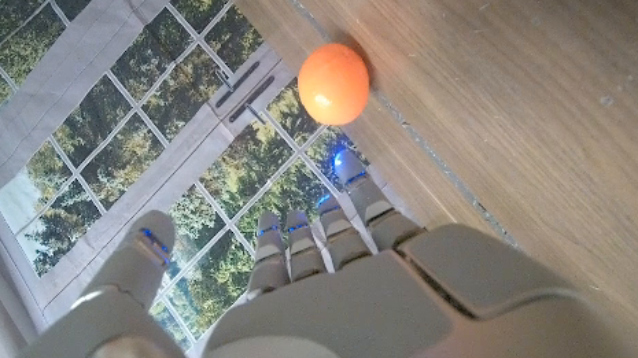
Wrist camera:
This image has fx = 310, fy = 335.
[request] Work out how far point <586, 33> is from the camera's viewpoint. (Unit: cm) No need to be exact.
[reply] 14 cm
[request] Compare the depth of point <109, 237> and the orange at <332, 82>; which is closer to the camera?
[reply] The orange at <332, 82>
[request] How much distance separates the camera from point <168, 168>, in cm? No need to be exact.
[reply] 64 cm
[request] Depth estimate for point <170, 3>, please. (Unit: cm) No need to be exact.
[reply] 70 cm
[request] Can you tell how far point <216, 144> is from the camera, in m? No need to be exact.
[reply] 0.64 m
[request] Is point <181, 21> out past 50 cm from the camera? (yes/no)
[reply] Yes
